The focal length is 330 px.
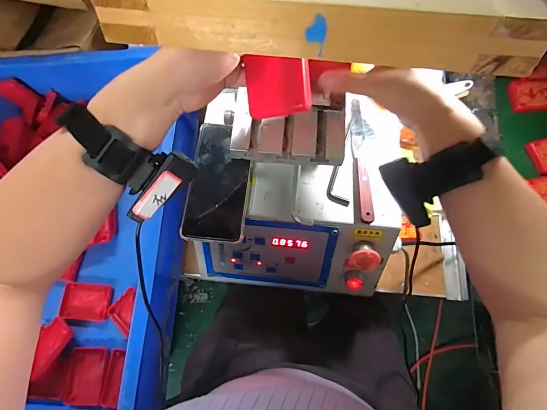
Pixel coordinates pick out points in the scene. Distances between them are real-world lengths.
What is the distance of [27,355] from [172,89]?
0.742ft

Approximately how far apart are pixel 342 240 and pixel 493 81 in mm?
431

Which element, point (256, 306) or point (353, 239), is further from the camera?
point (256, 306)

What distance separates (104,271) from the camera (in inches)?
23.29

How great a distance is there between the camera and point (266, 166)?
45.6 cm

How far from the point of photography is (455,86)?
613 millimetres

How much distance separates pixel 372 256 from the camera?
433 mm

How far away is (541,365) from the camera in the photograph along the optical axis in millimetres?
237

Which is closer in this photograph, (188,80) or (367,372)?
(188,80)

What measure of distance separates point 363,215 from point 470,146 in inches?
6.30

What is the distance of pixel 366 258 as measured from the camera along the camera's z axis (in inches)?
17.00

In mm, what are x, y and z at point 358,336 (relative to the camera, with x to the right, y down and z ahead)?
(148, 229, 583)

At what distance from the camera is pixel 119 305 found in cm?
55.0

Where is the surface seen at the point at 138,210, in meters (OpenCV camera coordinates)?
(-0.117, 0.005, 0.288)

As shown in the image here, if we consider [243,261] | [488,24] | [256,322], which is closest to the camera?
[488,24]

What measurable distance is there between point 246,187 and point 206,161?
0.065 metres

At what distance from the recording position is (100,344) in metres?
0.535

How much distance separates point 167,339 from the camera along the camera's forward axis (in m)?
0.519

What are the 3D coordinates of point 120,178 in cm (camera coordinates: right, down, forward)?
(-12.1, -2.1, 26.4)

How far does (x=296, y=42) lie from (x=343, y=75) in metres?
0.163

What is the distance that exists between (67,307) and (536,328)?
62.5cm

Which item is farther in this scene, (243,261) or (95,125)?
(243,261)

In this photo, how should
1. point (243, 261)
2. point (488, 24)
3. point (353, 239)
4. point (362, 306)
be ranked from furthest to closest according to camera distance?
point (362, 306) → point (243, 261) → point (353, 239) → point (488, 24)
